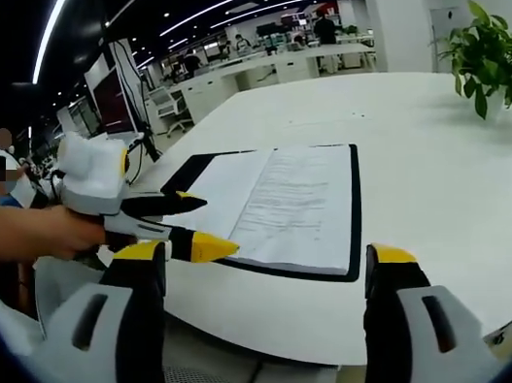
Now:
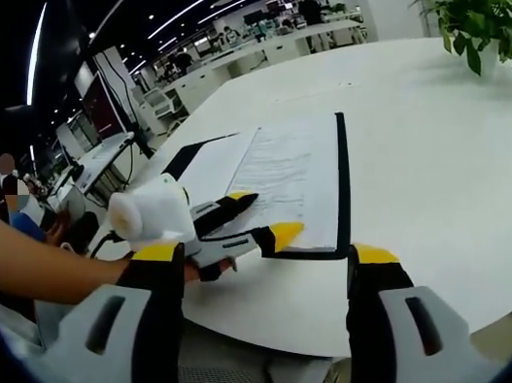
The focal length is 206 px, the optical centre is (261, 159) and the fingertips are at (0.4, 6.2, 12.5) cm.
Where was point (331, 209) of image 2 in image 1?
[345, 236]
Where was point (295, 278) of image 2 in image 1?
[309, 297]
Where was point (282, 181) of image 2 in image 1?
[300, 206]
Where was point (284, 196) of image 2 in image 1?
[301, 221]
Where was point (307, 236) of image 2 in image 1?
[322, 258]
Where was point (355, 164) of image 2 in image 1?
[366, 195]
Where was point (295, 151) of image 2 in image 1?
[312, 178]
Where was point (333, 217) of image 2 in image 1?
[346, 244]
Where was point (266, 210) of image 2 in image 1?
[284, 233]
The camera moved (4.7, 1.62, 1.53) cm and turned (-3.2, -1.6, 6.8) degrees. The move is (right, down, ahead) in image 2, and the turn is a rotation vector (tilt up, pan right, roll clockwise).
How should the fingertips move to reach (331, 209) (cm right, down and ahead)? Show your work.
Match in image 1: (345, 236)
Lens distortion: too large to triangulate
Estimated depth ~ 23.8 cm
Right of the camera ~ 8.6 cm
Down from the camera ~ 6.3 cm
From the fingertips = (right, down, depth) - fingertips = (8.6, 6.3, 23.8) - (0.4, 6.2, 12.5) = (8.2, 0.1, 11.3) cm
Is that point where the fingertips would close? no
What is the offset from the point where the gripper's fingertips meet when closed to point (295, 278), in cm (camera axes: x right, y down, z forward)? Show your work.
Match in image 1: (309, 297)
Lens distortion: too large to triangulate
Estimated depth ~ 19.7 cm
Right of the camera ~ 3.7 cm
Down from the camera ~ 13.2 cm
From the fingertips = (right, down, depth) - fingertips = (3.7, 13.2, 19.7) - (0.4, 6.2, 12.5) = (3.3, 7.0, 7.2) cm
Is that point where the fingertips would close? no
